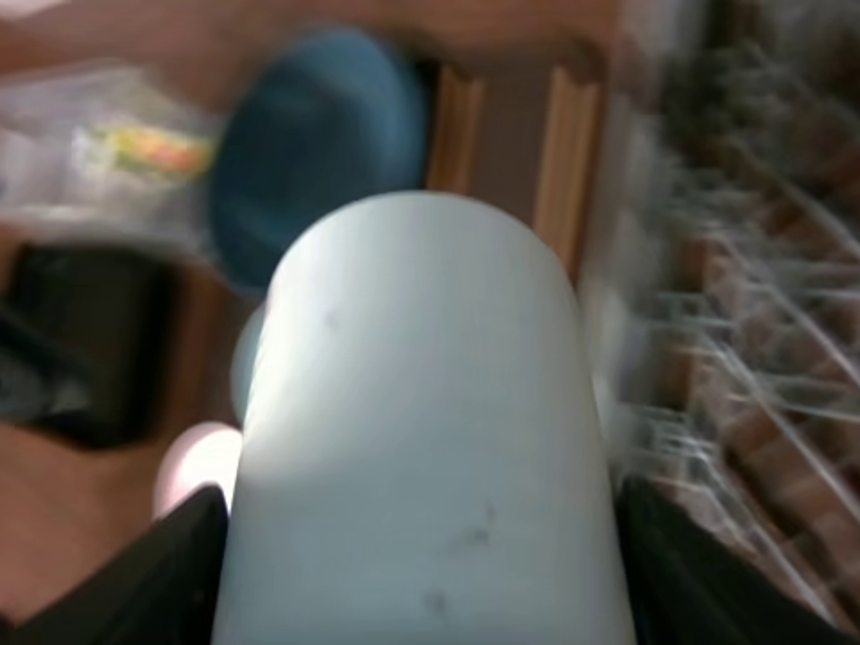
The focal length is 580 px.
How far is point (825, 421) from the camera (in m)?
0.27
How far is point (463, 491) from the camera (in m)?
0.08
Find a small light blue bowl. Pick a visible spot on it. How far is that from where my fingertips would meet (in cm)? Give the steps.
Where the fingertips would meet: at (409, 533), depth: about 9.5 cm
Small light blue bowl: at (326, 137), depth: about 45.8 cm
Forward = object depth - fingertip depth = 45.8 - 9.5 = 36.3 cm
Right of the fingertips: about -6.5 cm
Down from the fingertips: about -17.9 cm
Distance = sqrt(forward^2 + right^2 + down^2) = sqrt(36.3^2 + (-6.5)^2 + (-17.9)^2) = 41.0 cm
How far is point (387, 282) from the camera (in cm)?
9.7
